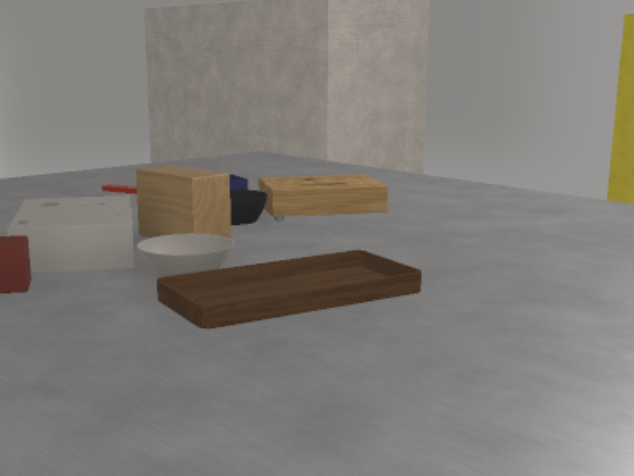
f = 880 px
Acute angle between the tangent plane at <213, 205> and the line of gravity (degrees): 0°
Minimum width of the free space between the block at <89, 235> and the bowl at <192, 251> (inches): 0.6 inches
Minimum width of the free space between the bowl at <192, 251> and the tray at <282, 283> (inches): 0.5 inches
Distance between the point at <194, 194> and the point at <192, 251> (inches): 3.2 inches
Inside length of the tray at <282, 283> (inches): 7.5 inches
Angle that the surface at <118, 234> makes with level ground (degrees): 90°
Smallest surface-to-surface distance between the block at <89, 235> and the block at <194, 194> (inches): 0.3 inches
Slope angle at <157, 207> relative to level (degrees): 90°
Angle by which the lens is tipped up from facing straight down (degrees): 78°
